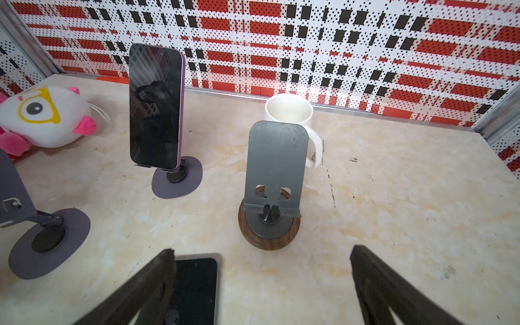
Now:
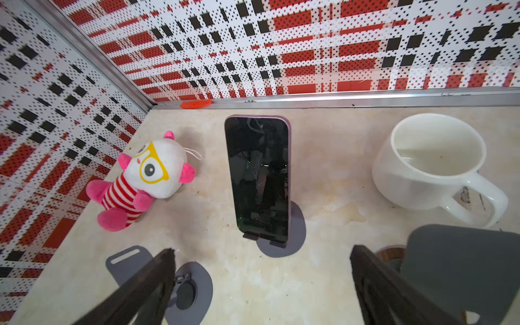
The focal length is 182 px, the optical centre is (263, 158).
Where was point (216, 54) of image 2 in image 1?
[146, 34]
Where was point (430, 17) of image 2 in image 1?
[303, 49]
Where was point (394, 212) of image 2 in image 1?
hidden
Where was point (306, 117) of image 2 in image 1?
[222, 103]
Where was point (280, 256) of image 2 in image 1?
[173, 197]
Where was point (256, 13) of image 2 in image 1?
[186, 8]
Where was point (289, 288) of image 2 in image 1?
[175, 220]
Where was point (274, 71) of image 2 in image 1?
[200, 65]
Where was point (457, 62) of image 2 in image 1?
[322, 86]
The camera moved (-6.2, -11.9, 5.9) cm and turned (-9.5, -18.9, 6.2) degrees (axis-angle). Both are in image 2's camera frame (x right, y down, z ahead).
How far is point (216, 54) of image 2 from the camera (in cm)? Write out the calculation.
Match in image 1: (146, 34)
Lens distortion: small, but non-square pixels can throw off triangulation
Estimated depth ≈ 42.4 cm
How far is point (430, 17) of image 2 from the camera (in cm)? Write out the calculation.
Match in image 1: (303, 49)
Lens distortion: small, but non-square pixels can throw off triangulation
Estimated depth ≈ 27.4 cm
